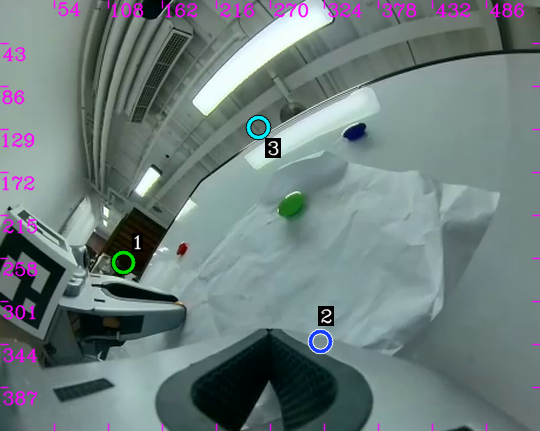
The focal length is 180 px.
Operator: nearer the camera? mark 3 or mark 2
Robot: Looking at mark 3 and mark 2, what sits nearer the lens is mark 2.
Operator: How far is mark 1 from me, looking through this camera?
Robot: Mark 1 lies at roughly 3211 millimetres from the camera.
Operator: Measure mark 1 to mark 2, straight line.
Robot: The direct distance between mark 1 and mark 2 works out to 4626 millimetres.
